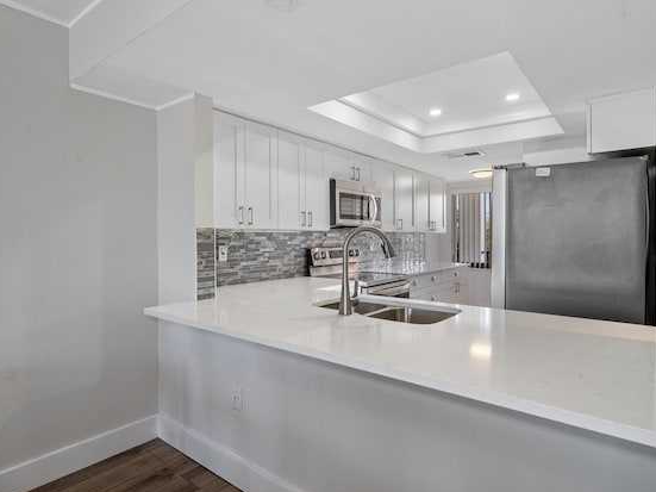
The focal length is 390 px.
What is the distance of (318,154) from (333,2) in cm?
205

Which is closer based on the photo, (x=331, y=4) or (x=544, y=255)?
(x=331, y=4)

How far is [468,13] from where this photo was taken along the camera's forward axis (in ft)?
4.67

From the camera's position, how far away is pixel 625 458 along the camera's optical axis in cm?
102

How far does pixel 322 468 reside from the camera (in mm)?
1671

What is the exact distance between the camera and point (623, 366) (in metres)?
1.09

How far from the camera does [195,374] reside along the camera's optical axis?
226 centimetres

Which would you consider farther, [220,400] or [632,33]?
[220,400]

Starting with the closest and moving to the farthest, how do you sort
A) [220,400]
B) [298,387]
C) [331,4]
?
[331,4], [298,387], [220,400]

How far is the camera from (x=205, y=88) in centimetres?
220

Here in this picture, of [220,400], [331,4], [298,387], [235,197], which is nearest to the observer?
[331,4]

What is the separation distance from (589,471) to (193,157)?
2.21 metres

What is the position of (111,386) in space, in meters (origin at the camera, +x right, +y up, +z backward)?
(-1.26, -0.82, -2.32)

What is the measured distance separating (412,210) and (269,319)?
3.52 m

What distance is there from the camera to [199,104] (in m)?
2.28

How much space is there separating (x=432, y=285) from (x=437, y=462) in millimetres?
2943

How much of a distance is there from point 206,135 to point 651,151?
2.59m

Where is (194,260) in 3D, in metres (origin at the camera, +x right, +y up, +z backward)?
(-0.76, -0.08, -2.27)

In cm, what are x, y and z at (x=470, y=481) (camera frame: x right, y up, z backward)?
(47, -77, -127)

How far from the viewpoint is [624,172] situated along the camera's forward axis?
6.60 ft

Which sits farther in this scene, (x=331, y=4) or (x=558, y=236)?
(x=558, y=236)

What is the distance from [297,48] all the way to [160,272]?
1.59 m

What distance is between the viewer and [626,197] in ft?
6.57
